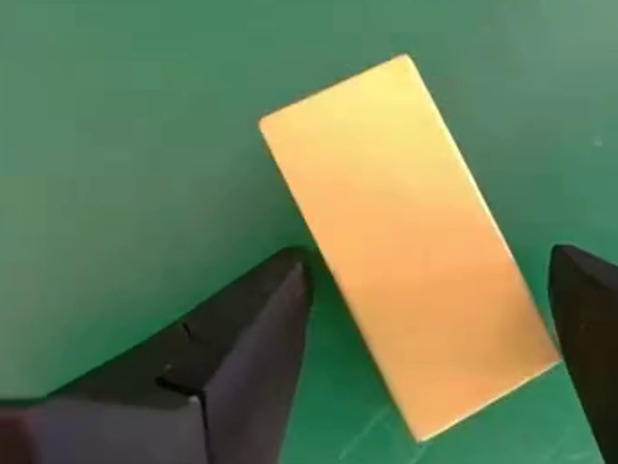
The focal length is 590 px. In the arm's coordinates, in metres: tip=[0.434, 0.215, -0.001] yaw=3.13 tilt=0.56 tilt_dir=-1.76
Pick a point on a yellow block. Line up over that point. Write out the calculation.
Yellow block: pixel (409, 248)
Going straight down, the gripper lands at: (443, 278)
Offset right in the picture ≈ -0.009 m
Offset up in the picture ≈ 0.005 m
Picture right, in the arm's axes = (cos(yaw), sin(yaw)) = (cos(3.13), sin(3.13)) = (-1.000, 0.012)
Picture up, in the arm's axes = (-sin(yaw), cos(yaw)) = (-0.012, -1.000)
Move = offset right · picture right + offset up · picture up = -0.009 · (-1.000, 0.012) + 0.005 · (-0.012, -1.000) = (0.009, -0.005) m
Target = tip + move = (0.434, 0.215) + (0.009, -0.005) = (0.443, 0.210) m
Distance to move = √(0.009² + (-0.005)²) = 0.010 m
Lined up already (within 0.02 m)? 0.010 < 0.02, so yes
